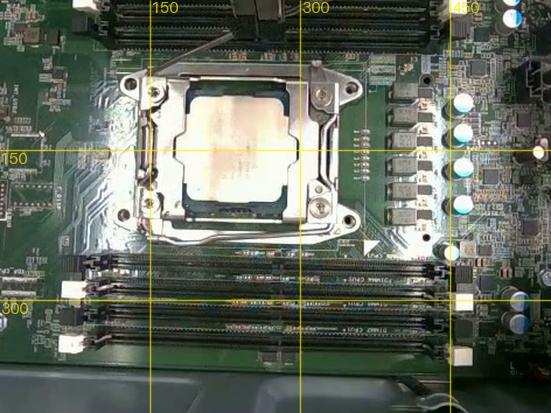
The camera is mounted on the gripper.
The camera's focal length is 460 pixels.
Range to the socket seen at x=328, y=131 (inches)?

Estimated at 7.6 inches.

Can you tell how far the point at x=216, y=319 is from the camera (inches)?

Approximately 7.6 inches.

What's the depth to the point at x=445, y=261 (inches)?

Roughly 7.5 inches.

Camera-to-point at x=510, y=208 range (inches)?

7.5 inches, roughly.

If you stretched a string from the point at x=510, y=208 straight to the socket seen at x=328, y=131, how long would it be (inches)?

Just about 3.3 inches.

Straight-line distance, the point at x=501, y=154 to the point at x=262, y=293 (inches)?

It comes to 4.6 inches.

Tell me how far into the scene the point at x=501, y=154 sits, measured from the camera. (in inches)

The camera is 7.6 inches from the point at x=501, y=154.

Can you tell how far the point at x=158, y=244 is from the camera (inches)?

Roughly 7.7 inches from the viewpoint.

